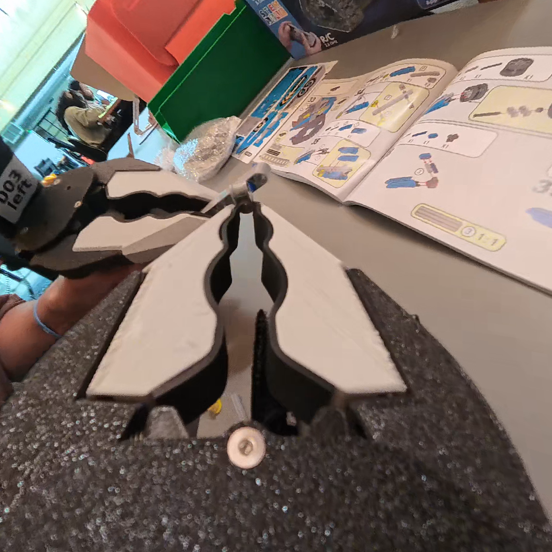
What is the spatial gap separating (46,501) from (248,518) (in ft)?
0.094

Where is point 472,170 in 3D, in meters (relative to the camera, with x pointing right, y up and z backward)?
(0.105, 0.059, -0.179)

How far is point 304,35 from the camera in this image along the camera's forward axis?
41.4cm

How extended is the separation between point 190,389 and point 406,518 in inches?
1.66

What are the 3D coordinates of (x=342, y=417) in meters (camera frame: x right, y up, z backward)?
(0.011, -0.025, -0.063)

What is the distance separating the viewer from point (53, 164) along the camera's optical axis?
4209 millimetres

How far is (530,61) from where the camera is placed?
0.602 ft

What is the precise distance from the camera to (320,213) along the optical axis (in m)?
0.256

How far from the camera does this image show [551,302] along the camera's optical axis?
0.140m

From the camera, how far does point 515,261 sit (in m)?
0.151

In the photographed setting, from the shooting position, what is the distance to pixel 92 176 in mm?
212

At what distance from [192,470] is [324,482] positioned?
0.020 meters

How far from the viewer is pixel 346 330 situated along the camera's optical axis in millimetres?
80

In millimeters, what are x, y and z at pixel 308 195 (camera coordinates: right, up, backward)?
(26, 73, -278)

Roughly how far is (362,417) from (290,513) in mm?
22

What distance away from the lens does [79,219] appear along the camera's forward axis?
0.202 m
